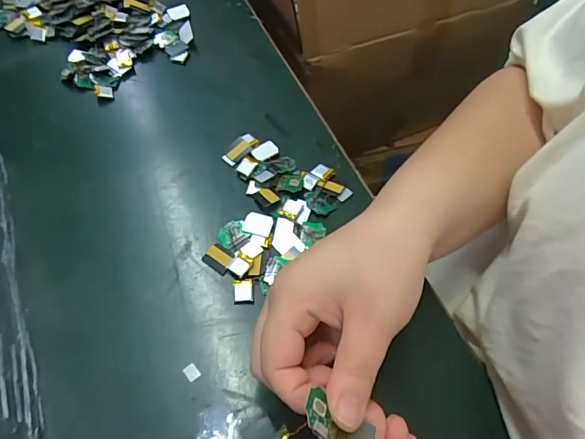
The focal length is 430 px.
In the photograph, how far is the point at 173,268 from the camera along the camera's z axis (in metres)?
0.32

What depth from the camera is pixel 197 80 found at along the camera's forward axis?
1.429 ft

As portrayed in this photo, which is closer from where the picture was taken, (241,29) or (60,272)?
(60,272)

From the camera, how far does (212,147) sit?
0.39 meters

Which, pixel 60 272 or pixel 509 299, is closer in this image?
pixel 509 299

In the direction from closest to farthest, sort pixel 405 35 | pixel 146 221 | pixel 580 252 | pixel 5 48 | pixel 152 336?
1. pixel 580 252
2. pixel 152 336
3. pixel 146 221
4. pixel 5 48
5. pixel 405 35

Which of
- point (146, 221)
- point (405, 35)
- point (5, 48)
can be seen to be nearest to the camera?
point (146, 221)

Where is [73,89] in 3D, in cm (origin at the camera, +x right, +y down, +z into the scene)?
(-21.2, -12.5, 41.5)

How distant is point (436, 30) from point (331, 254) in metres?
0.46

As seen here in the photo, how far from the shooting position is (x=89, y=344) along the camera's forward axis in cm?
29.1

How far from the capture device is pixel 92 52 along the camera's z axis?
435 mm

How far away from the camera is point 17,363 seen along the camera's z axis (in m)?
0.26

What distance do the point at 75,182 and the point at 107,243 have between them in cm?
7.1

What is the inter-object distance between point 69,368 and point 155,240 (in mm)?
107

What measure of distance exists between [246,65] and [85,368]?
318 mm

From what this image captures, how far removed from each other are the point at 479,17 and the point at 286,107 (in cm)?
34.0

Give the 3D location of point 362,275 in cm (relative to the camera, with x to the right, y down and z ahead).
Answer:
(3.5, 2.9, 22.2)

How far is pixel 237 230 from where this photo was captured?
0.34m

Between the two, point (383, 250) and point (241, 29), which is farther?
point (241, 29)

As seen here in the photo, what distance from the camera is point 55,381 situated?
0.903ft

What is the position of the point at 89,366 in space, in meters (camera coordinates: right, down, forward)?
(-0.136, 0.098, 0.282)

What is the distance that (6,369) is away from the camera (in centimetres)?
24.2

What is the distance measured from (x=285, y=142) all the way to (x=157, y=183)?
11.7 cm
